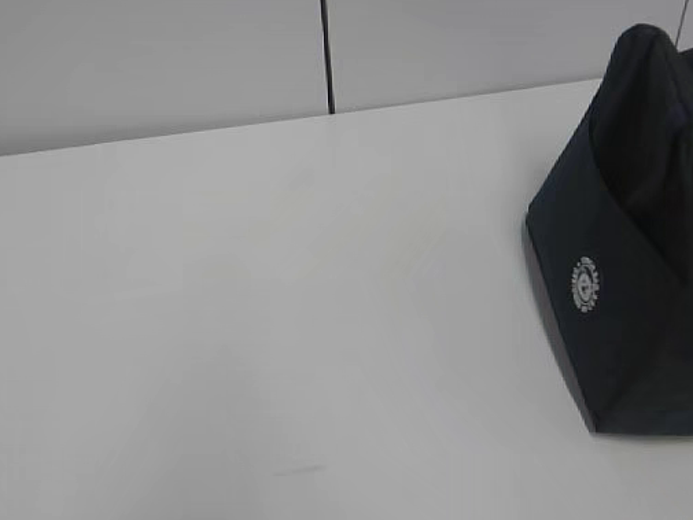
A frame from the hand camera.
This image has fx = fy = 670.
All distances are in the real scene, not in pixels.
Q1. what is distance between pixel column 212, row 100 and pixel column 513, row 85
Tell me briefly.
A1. It's about 33.1 centimetres.

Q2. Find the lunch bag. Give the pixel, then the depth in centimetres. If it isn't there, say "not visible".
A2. column 675, row 269, 34.4 centimetres

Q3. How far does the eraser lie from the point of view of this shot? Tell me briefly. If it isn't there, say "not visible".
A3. not visible

